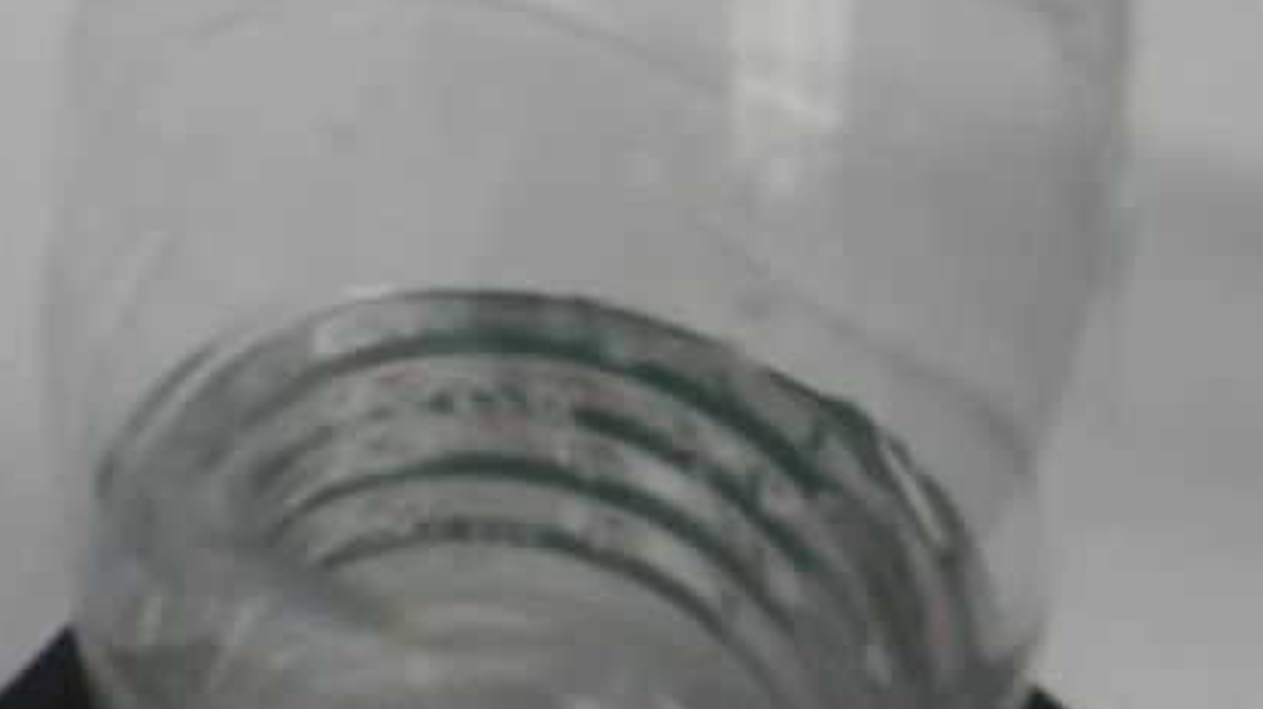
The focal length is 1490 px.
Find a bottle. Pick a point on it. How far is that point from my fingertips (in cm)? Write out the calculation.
Where the fingertips would meet: pixel (512, 696), depth: about 12.0 cm
Bottle: pixel (594, 77), depth: about 32.7 cm
Forward = object depth - fingertip depth = 32.7 - 12.0 = 20.7 cm
Right of the fingertips: about 2.3 cm
Down from the fingertips: about -7.4 cm
Total distance = sqrt(forward^2 + right^2 + down^2) = sqrt(20.7^2 + 2.3^2 + (-7.4)^2) = 22.1 cm
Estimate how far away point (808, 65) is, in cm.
34.0
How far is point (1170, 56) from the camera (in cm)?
35.7
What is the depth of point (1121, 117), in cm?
32.5
